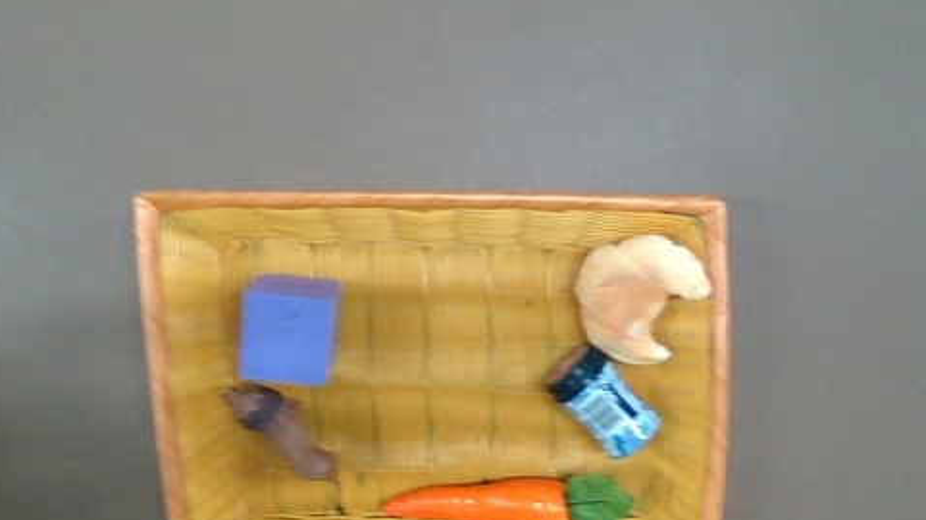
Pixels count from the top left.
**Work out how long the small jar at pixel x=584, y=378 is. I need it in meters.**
0.086 meters

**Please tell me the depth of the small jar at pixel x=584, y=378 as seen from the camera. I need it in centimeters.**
54.1 centimeters

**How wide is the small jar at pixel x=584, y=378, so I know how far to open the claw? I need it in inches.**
1.7 inches

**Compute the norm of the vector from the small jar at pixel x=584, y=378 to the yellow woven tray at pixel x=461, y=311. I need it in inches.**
4.2 inches

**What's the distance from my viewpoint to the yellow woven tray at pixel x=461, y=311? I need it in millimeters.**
566 millimeters

